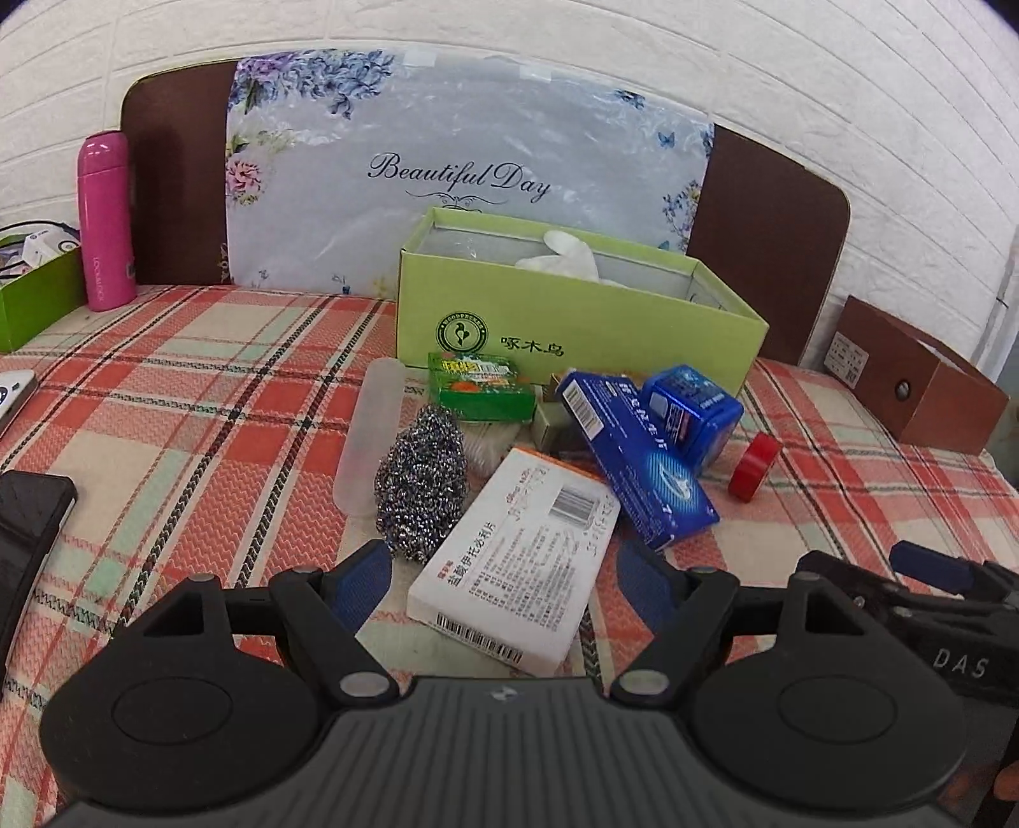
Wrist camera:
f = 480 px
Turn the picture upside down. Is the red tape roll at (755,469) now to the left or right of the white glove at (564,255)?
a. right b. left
b. left
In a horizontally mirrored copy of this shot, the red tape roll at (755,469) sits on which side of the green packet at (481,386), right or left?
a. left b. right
a. left
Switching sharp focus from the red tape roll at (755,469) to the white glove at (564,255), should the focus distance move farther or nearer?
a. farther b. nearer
a. farther
